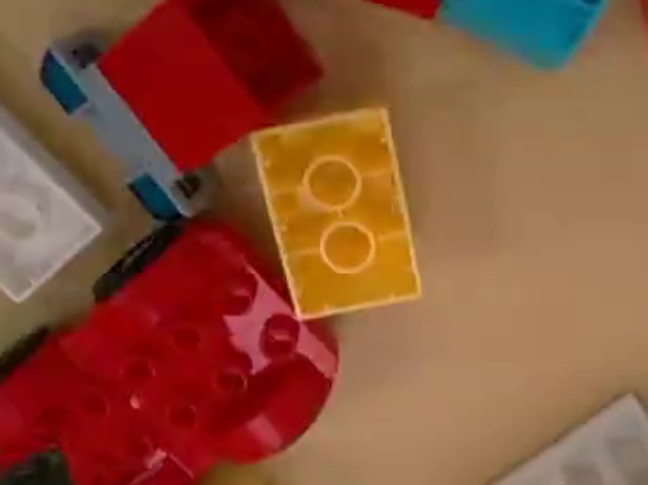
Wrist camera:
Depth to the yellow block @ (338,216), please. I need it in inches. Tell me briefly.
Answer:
Relative to the camera, the yellow block @ (338,216) sits at a depth of 7 inches.
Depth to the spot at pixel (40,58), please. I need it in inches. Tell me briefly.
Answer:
Relative to the camera, the spot at pixel (40,58) sits at a depth of 8 inches.
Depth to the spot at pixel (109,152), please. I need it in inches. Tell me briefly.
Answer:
Relative to the camera, the spot at pixel (109,152) sits at a depth of 8 inches.
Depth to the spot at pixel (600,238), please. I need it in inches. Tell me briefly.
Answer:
Relative to the camera, the spot at pixel (600,238) sits at a depth of 8 inches.
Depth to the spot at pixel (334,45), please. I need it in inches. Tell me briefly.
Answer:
Relative to the camera, the spot at pixel (334,45) sits at a depth of 7 inches.
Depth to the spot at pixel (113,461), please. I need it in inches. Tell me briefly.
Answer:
Relative to the camera, the spot at pixel (113,461) sits at a depth of 8 inches.
